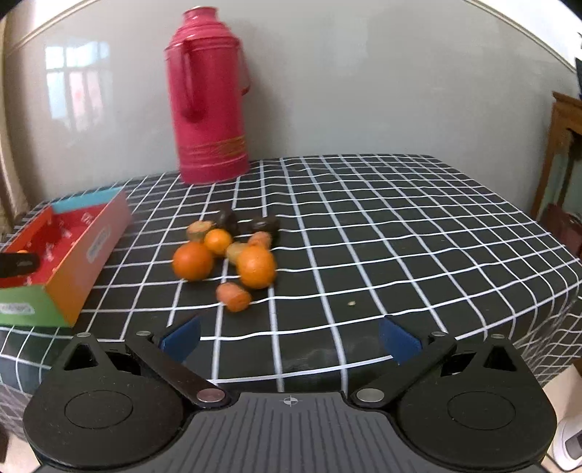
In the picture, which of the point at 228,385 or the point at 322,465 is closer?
the point at 322,465

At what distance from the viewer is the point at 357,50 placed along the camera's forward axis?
0.494 meters

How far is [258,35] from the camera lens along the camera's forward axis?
1.495ft

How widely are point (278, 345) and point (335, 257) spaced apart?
0.407 feet

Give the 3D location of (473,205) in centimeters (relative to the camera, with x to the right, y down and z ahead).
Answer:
(31.6, -8.0, 38.9)

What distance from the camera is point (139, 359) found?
69 mm

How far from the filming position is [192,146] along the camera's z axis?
450 millimetres

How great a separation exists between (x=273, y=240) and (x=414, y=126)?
550mm

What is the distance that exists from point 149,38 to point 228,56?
9.99 inches

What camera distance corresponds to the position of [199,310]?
0.743 ft

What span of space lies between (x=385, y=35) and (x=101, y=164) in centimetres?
77.9

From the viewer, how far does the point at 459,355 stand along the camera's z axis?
0.071m

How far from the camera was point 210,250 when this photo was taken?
0.277m

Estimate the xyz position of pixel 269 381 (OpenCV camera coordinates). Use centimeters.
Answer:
(-1.5, 8.9, 17.2)

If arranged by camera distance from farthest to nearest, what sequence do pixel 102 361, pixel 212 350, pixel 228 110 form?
1. pixel 228 110
2. pixel 212 350
3. pixel 102 361

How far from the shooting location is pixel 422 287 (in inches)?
9.40

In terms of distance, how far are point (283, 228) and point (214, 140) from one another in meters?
0.242

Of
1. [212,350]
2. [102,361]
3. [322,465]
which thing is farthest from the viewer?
[212,350]

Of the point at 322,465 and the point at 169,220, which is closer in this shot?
the point at 322,465

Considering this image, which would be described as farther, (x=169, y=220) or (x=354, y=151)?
(x=354, y=151)

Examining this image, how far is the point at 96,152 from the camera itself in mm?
528

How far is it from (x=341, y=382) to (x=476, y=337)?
0.418ft

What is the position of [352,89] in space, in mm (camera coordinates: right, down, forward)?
(146, -382, 547)
